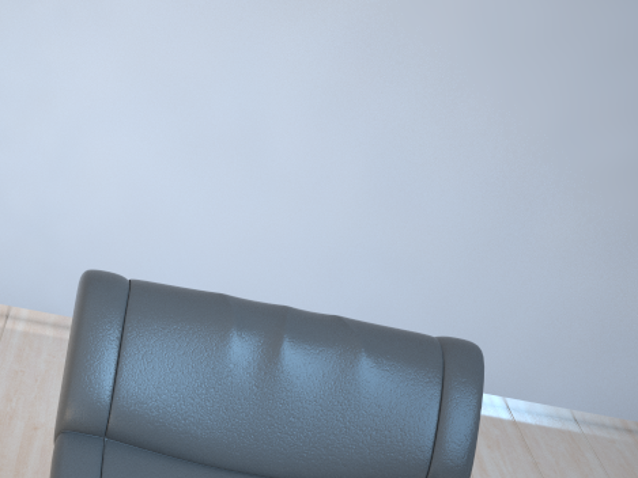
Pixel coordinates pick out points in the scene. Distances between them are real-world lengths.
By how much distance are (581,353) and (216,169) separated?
4.65 ft

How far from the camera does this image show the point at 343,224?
12.9 ft

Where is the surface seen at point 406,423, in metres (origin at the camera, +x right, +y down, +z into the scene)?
(0.15, 0.32, 2.10)

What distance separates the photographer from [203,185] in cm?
382

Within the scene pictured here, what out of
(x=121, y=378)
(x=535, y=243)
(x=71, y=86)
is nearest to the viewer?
(x=121, y=378)

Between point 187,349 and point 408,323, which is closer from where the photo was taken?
point 187,349

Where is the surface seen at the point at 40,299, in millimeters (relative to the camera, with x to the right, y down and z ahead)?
(-915, 198, 3905)

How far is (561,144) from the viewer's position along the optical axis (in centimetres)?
389

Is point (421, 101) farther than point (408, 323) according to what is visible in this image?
No

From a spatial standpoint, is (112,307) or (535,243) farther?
(535,243)

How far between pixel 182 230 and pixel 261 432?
6.16 feet

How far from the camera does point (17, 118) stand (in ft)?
12.1

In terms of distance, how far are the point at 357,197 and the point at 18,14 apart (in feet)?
3.91

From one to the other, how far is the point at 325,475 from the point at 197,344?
12.6 inches

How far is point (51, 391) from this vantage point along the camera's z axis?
11.6ft

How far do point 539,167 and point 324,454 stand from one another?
205cm

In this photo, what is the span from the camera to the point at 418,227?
13.0ft

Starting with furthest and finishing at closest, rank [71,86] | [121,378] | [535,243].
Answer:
[535,243], [71,86], [121,378]

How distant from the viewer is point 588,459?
13.2 ft

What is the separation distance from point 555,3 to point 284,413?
2.08 m

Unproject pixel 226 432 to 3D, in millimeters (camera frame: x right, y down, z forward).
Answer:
(-158, 331, 2045)

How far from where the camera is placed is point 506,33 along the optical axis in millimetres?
3742

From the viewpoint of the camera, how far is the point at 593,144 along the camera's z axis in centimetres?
391
